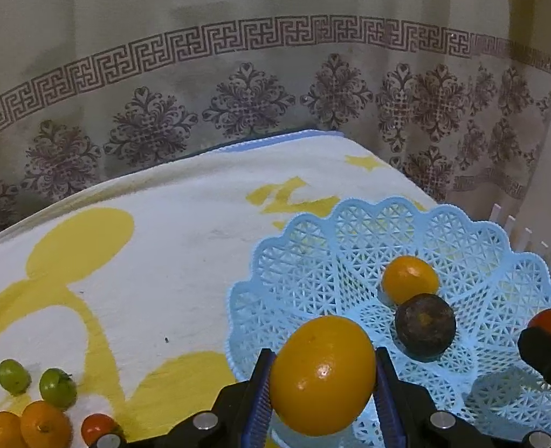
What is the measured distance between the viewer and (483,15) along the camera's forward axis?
1.719 feet

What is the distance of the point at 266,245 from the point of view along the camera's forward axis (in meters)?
0.217

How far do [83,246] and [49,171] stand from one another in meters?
0.201

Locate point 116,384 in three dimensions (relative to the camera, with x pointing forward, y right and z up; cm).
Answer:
(20.4, -12.2, -11.1)

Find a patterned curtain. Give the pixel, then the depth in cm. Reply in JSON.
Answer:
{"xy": [246, 95], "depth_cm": 49.8}

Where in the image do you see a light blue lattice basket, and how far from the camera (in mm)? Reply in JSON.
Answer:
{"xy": [274, 262], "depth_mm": 218}

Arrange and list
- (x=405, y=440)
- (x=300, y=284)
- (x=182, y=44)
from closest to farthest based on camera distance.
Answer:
(x=405, y=440)
(x=300, y=284)
(x=182, y=44)

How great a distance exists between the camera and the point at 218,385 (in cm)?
19.9

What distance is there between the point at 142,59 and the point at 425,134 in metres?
0.494

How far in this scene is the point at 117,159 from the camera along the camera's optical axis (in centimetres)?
46.9

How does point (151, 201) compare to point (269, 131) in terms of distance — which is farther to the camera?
point (269, 131)

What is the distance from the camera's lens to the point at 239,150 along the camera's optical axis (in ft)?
1.491

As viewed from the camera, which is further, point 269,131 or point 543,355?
point 269,131

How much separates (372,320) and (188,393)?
138mm

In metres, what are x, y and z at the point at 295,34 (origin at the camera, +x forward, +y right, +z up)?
(0.454, 0.019, 0.295)

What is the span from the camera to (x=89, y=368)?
0.214 metres

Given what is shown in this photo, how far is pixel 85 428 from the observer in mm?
157

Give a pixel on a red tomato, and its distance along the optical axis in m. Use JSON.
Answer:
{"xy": [97, 428], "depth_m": 0.158}

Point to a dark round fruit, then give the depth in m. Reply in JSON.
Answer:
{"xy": [424, 327], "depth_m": 0.183}

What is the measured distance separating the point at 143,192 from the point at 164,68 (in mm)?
181

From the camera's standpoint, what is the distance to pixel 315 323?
0.110 meters
